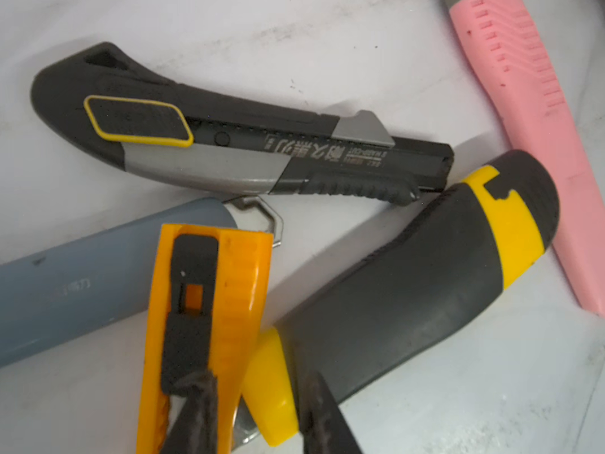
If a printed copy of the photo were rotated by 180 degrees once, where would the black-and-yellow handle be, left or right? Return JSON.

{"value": "left"}

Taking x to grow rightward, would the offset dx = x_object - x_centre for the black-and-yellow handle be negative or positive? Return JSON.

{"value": "positive"}

